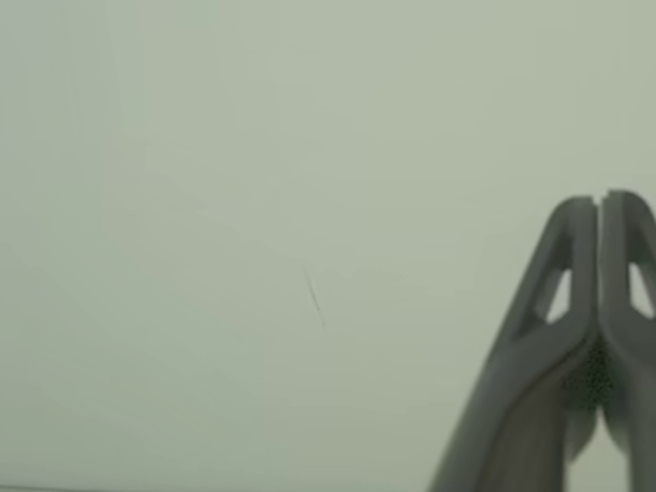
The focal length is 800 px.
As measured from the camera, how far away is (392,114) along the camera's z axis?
78.0 cm

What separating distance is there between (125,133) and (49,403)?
0.340m

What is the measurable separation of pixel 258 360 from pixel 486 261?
0.293 meters

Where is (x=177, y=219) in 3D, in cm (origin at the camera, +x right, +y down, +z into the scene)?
(-14.8, -2.7, 90.2)

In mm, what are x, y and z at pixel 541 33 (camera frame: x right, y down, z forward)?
(188, -193, 700)

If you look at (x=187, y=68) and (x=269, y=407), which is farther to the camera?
(x=269, y=407)

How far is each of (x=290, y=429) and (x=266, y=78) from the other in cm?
43.6

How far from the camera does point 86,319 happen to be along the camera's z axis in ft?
3.057

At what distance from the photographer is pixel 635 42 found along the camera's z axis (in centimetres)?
68.0

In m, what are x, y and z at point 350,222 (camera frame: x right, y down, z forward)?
(0.025, -0.024, 0.855)

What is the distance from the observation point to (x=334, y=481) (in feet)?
3.439

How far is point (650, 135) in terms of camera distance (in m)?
0.718

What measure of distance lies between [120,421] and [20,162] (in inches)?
12.17

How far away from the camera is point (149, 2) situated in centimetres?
74.4

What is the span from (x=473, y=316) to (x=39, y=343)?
45.4 cm

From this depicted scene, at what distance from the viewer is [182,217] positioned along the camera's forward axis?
0.899 meters

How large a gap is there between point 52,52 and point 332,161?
25.6 centimetres

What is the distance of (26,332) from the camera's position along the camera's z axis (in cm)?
94.3

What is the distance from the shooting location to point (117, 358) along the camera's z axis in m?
0.950
